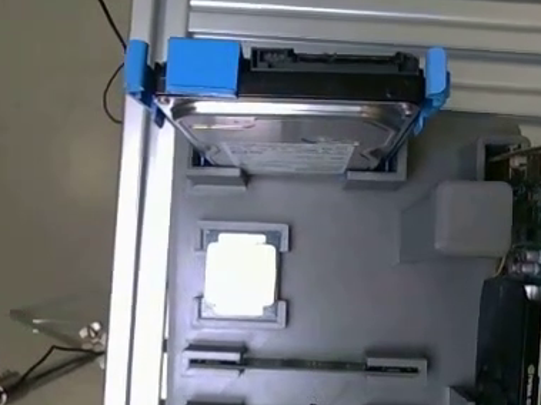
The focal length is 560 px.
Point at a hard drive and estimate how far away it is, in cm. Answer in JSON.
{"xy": [270, 113], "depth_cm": 20.9}
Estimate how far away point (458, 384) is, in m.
0.35
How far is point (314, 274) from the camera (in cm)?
35.0
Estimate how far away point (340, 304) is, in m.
0.35
